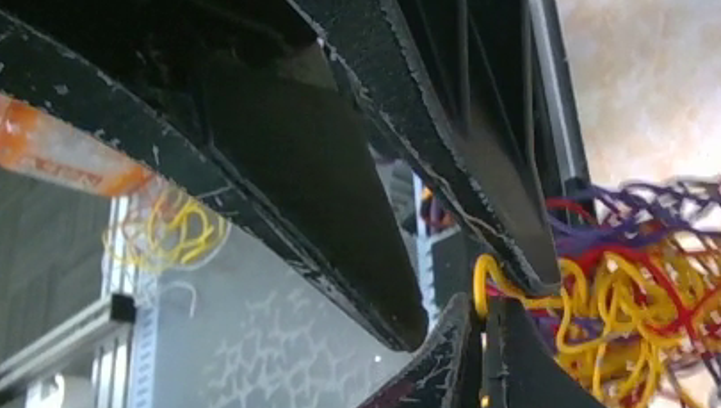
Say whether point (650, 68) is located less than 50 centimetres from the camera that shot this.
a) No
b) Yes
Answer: b
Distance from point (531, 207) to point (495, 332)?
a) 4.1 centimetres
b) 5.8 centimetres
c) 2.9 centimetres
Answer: a
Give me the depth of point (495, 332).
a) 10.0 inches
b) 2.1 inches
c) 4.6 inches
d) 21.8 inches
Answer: c
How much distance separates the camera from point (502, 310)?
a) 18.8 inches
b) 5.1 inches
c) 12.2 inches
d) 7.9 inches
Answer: b
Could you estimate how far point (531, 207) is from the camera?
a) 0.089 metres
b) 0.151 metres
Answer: b
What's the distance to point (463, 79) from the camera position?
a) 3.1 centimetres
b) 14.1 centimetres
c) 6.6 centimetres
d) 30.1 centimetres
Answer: b
